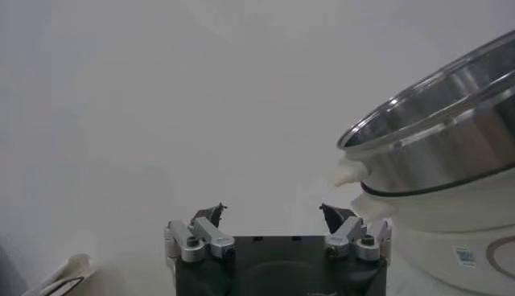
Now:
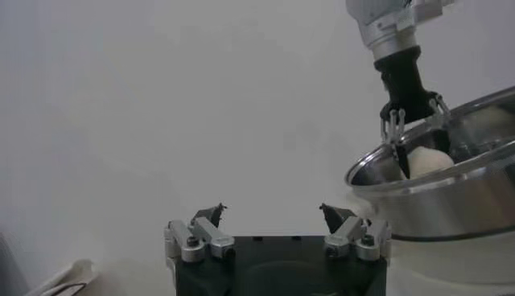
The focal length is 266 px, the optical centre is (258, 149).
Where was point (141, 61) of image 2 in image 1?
[120, 47]
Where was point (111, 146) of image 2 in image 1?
[98, 137]
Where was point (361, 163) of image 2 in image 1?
[354, 129]
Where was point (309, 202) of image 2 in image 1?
[304, 178]
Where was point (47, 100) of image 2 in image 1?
[27, 94]
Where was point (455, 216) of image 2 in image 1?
[449, 163]
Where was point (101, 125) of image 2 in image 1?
[86, 116]
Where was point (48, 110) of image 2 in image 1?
[29, 105]
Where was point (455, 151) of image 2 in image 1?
hidden
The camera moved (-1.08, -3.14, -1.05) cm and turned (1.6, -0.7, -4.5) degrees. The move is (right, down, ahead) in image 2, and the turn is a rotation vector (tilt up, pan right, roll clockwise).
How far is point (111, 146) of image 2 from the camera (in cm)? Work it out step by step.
In image 1: (98, 137)
Lens distortion: small
Without the rotation = (98, 137) rotated by (-1.6, 0.7, 4.5) degrees = (104, 132)
Disparity in y = 132 - 146 = -14 px
Pixels from centre = 132 - 149 = -17 px
Depth = (focal length * move down - pixels from centre * move ahead) / disparity = (266 * (-3.14) - (-17) * (-1.05)) / (-14) = (-835.24 - 17.85) / (-14) = -853.09 / (-14) = 60.9 cm
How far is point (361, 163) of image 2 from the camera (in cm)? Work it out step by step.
In image 1: (354, 129)
Lens distortion: small
Without the rotation = (354, 129) rotated by (-1.6, 0.7, 4.5) degrees = (359, 144)
Disparity in y = 144 - 163 = -19 px
Pixels from centre = 144 - 149 = -5 px
Depth = (focal length * move down - pixels from centre * move ahead) / disparity = (266 * (-3.14) - (-5) * (-1.05)) / (-19) = (-835.24 - 5.25) / (-19) = -840.49 / (-19) = 44.2 cm
